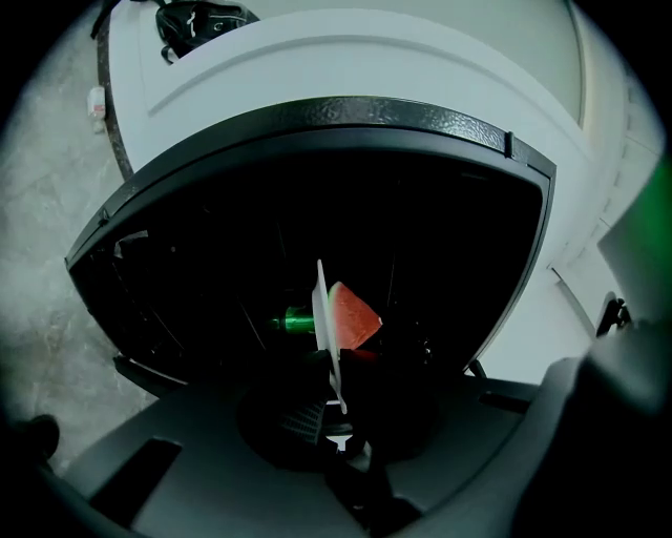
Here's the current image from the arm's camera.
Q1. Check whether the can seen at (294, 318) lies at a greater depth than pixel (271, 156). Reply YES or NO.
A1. YES

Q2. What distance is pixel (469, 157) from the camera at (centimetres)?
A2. Roughly 7.5 cm

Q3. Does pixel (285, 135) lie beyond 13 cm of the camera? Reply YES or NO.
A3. NO

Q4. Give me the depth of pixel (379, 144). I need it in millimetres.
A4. Roughly 73 mm

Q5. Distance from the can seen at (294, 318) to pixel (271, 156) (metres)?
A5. Roughly 0.307 m

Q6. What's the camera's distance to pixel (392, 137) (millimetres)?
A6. Roughly 71 mm

